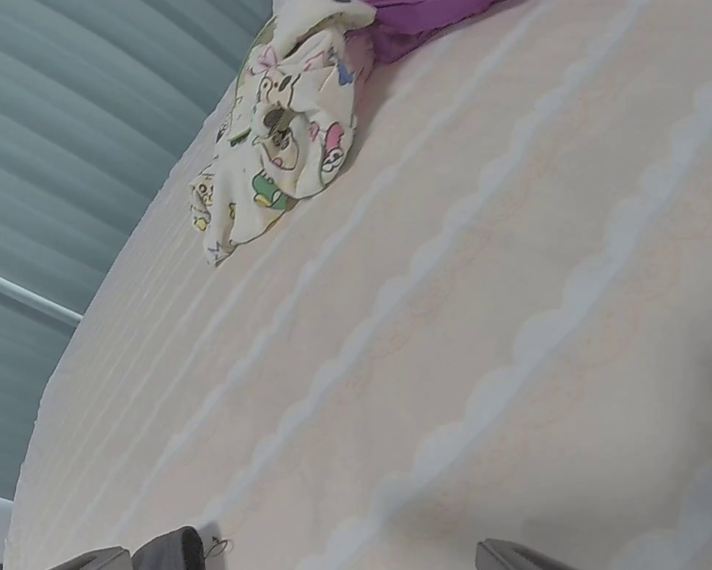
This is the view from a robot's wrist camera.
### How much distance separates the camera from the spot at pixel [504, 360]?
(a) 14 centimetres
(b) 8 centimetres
a

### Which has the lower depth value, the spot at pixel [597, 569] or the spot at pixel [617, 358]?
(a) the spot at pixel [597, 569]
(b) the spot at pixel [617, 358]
a

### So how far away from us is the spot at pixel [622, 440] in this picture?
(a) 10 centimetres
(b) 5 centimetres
a

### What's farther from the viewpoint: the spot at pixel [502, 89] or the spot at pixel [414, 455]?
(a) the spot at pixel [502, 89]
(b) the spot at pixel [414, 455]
a

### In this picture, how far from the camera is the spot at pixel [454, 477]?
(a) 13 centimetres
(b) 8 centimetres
a

